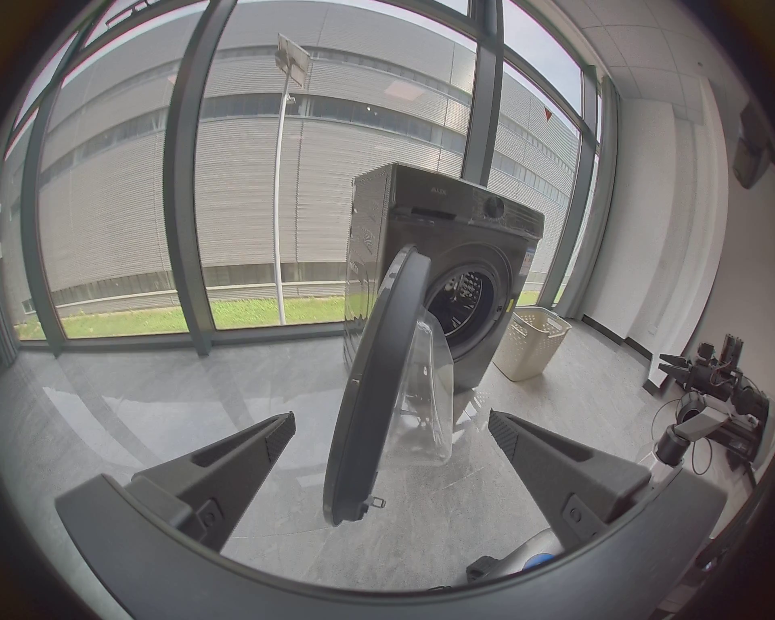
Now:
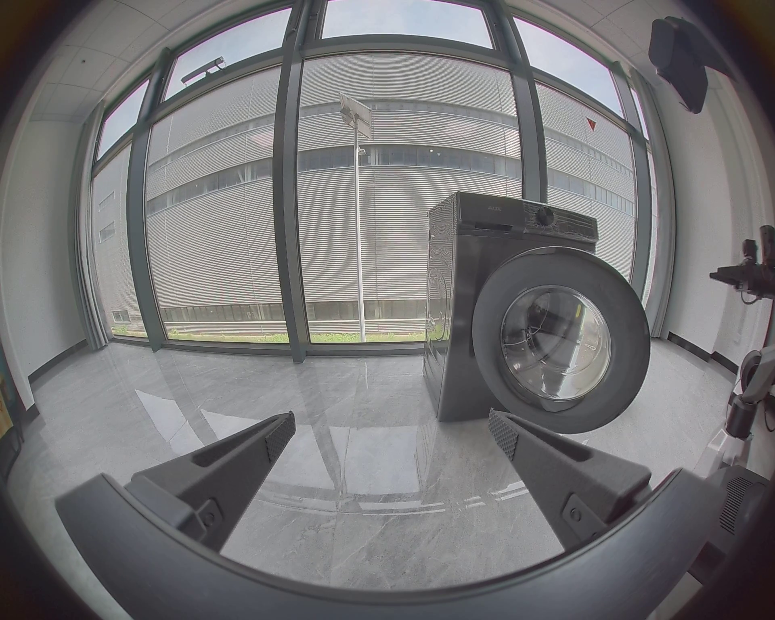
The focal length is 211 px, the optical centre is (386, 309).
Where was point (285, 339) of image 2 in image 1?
[185, 327]
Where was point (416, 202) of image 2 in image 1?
[344, 161]
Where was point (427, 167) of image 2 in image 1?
[360, 125]
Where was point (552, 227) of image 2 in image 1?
[500, 220]
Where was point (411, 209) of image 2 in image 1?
[339, 168]
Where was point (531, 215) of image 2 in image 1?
[479, 204]
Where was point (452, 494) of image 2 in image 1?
[386, 497]
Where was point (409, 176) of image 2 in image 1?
[337, 133]
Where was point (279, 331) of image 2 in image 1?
[179, 319]
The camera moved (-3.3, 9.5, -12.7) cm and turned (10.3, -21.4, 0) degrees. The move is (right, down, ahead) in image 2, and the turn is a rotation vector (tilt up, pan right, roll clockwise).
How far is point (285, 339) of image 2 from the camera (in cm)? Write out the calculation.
Same point in image 1: (185, 327)
Lens distortion: too large to triangulate
Depth ≈ 136.9 cm
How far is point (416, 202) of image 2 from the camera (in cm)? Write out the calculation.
Same point in image 1: (344, 161)
Lens distortion: too large to triangulate
Depth ≈ 112.8 cm
